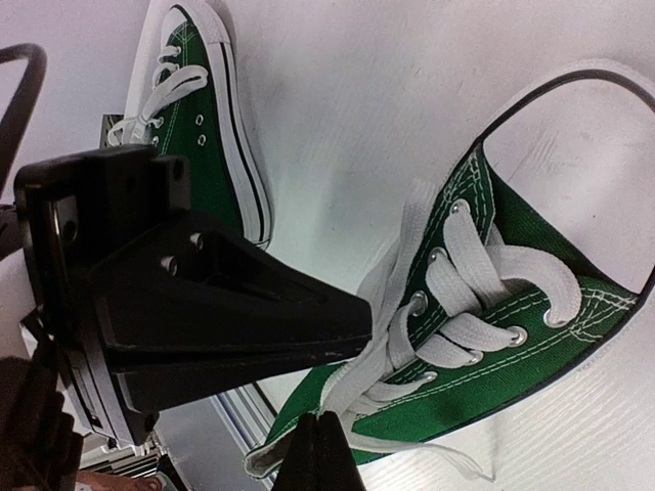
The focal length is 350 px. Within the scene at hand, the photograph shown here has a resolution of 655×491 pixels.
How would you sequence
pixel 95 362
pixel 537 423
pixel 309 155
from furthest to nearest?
pixel 309 155 → pixel 537 423 → pixel 95 362

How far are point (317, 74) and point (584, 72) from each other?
160 mm

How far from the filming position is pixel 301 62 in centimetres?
20.9

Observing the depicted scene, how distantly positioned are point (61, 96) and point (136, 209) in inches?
22.68

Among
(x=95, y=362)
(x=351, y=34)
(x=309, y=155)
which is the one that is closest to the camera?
(x=95, y=362)

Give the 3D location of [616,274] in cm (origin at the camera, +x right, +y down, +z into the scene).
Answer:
(8.6, 0.8, 7.7)

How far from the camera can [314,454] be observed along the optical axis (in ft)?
0.240

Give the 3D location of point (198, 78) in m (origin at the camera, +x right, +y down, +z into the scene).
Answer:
(-0.089, -0.122, 0.227)

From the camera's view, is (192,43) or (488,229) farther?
(192,43)

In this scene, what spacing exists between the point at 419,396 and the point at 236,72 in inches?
10.49

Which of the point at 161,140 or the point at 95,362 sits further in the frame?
the point at 161,140

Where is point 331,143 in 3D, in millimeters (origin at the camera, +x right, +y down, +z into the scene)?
(6, -60, 201)

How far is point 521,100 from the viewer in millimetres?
93

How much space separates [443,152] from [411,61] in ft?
0.163

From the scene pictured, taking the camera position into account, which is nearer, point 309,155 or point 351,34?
point 351,34

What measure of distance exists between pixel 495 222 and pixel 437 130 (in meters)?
0.071

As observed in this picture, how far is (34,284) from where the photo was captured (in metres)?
0.088

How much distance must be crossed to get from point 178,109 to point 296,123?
9.7 cm

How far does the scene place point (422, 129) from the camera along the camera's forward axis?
6.22 inches

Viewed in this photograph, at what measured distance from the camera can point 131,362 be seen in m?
0.086

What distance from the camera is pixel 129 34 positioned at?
1.498ft

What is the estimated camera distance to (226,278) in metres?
0.129

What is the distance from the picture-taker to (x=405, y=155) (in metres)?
0.167
